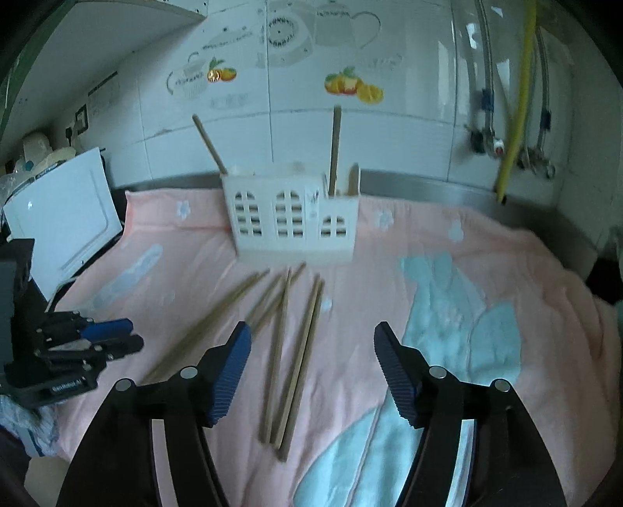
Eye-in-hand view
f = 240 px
Input: How much extra depth does the spot at column 393, row 243 have over the spot at column 361, row 327?
Output: 141 millimetres
Input: How much distance separates the camera from the spot at column 261, row 380?
Output: 217 millimetres
Input: Find the depth of the spot at column 193, row 203.
Output: 456 millimetres
Input: Tell me the distance between the spot at column 276, row 205 and the spot at column 251, row 329.
Output: 164 millimetres
Input: distance camera the spot at column 251, row 329
Output: 269 millimetres
Input: From where this photo was taken, how far away is the spot at column 276, row 205?
Output: 316 millimetres
